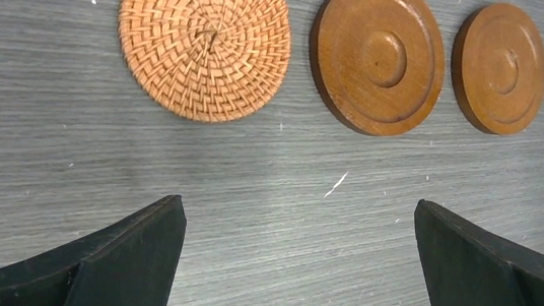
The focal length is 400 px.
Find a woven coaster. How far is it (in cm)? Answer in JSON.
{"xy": [206, 34], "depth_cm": 22.1}
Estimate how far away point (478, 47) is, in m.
0.316
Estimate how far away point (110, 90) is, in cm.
20.4
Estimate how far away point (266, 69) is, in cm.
24.0
